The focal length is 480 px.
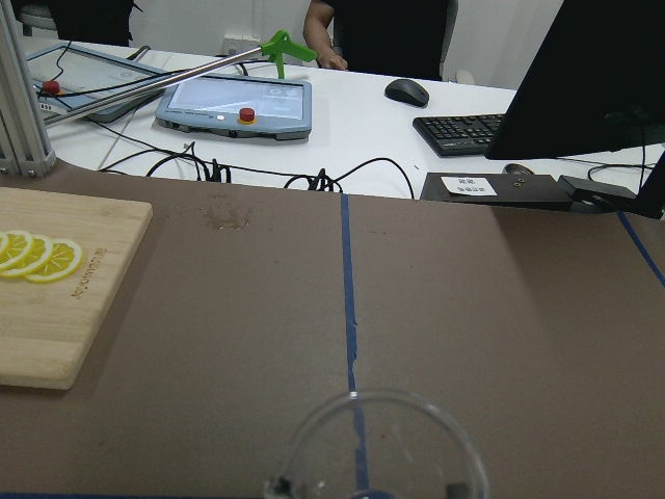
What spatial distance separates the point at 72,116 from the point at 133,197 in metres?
0.371

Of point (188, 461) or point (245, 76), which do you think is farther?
point (245, 76)

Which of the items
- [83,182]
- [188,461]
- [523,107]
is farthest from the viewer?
[523,107]

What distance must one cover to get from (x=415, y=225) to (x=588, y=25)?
0.311 metres

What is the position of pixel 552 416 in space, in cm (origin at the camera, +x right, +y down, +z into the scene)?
(19.8, 15.2, 43.4)

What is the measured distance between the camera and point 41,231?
50.0 cm

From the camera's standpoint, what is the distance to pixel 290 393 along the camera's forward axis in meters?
0.419

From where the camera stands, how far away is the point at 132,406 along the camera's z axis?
1.283 ft

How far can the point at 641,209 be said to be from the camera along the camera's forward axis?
0.771 meters

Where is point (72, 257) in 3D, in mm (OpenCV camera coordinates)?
(-259, 9, 475)

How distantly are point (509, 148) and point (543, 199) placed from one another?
0.418ft

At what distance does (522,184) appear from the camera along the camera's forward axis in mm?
795

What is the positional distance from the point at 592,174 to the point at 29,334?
0.995 meters

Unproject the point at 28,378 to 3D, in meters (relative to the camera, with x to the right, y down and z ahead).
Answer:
(-0.245, 0.105, 0.385)

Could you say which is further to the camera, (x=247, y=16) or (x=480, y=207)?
(x=247, y=16)

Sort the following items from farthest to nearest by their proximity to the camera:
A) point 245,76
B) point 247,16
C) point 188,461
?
point 247,16 → point 245,76 → point 188,461

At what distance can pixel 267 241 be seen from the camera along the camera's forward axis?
56.1 centimetres

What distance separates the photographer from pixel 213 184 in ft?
2.063

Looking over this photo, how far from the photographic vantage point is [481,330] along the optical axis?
501 millimetres

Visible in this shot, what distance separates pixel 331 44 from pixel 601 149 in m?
1.080

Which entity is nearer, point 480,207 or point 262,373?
point 262,373

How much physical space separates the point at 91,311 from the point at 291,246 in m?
0.218

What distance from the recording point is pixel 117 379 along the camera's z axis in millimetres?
407
